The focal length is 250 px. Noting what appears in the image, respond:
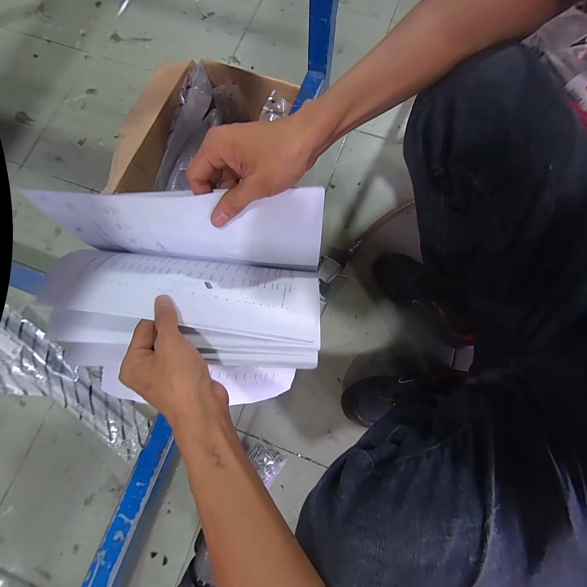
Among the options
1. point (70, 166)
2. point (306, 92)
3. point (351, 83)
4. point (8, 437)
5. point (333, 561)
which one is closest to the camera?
point (333, 561)

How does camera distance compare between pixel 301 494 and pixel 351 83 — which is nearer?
pixel 351 83

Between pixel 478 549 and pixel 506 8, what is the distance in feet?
1.26

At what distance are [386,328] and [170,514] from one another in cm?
58.4

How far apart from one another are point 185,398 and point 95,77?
0.98 m

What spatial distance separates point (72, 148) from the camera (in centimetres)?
67.8

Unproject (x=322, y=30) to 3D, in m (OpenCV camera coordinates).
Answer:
(0.049, -0.436, 0.418)

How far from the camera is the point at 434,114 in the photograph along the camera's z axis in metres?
0.23

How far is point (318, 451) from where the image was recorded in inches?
20.77

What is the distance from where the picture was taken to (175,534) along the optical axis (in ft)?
1.62

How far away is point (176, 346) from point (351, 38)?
96.0cm

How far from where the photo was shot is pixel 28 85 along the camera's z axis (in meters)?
0.70

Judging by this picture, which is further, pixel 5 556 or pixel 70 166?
pixel 70 166

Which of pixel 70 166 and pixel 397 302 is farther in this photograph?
pixel 70 166

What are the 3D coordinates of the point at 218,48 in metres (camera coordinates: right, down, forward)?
(-0.215, -0.703, 0.724)

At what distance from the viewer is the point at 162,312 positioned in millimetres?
250

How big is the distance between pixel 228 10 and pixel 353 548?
3.943ft

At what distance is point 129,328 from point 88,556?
0.55 metres

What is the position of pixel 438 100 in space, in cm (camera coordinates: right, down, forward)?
(13.1, -17.4, 22.7)

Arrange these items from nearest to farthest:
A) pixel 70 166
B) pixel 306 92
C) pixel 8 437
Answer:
pixel 306 92 → pixel 8 437 → pixel 70 166

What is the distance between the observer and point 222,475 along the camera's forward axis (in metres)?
0.17

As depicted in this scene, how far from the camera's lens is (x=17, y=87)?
2.296ft

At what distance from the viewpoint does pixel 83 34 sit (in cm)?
74.9
